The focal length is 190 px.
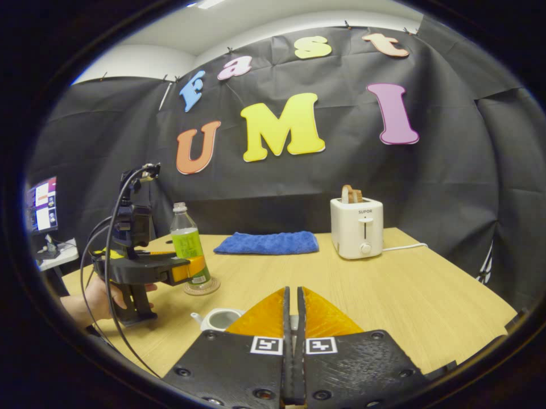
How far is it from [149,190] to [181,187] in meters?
0.35

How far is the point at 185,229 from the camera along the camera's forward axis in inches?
12.73

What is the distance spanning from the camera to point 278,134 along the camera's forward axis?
2.330ft

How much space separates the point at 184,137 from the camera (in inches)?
36.16

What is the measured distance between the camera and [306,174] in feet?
2.22

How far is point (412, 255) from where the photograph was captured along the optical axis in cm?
35.5

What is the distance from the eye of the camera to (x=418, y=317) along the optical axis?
5.70 inches

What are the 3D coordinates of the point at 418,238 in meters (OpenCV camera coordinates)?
(0.556, 0.149, 0.520)

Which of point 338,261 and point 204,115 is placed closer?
point 338,261

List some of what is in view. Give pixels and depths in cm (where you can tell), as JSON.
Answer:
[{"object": "table", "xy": [397, 295], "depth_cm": 22.2}, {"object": "teapot", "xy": [218, 319], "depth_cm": 17.4}, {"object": "coaster", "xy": [203, 292], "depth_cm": 31.8}, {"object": "water bottle", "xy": [187, 250]}, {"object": "monitor", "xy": [42, 204]}]

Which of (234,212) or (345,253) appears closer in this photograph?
(345,253)

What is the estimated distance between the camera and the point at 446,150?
405mm

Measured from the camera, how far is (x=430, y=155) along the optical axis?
0.45 m

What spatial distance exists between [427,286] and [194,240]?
1.509 ft

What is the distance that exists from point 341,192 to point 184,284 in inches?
23.58

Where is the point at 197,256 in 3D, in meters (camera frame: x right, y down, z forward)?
(-0.150, 0.111, 0.317)

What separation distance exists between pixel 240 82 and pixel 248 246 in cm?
94.4

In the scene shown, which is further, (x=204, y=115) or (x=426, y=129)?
(x=204, y=115)
